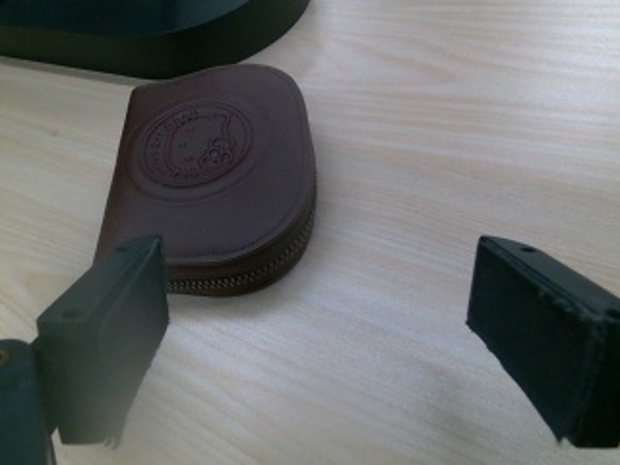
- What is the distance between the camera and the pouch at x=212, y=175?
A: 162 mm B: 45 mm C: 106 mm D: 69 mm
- A
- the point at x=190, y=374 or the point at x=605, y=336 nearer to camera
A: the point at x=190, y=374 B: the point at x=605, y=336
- B
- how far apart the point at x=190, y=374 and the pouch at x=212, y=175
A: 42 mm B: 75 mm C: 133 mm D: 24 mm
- B
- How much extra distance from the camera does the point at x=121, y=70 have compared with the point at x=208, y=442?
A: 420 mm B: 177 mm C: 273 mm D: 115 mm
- D
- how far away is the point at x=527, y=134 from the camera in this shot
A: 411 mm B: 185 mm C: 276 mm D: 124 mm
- B
